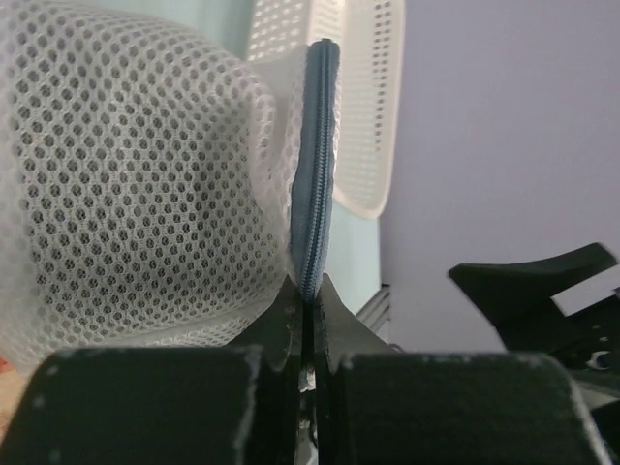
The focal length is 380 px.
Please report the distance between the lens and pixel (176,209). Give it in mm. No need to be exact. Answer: It's 144 mm away.
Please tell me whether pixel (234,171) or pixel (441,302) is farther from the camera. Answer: Pixel (441,302) is further away.
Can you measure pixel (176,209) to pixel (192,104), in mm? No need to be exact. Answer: Approximately 40 mm.
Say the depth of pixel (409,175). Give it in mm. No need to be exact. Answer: Estimated at 735 mm.
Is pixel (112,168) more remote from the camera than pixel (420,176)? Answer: Nope.
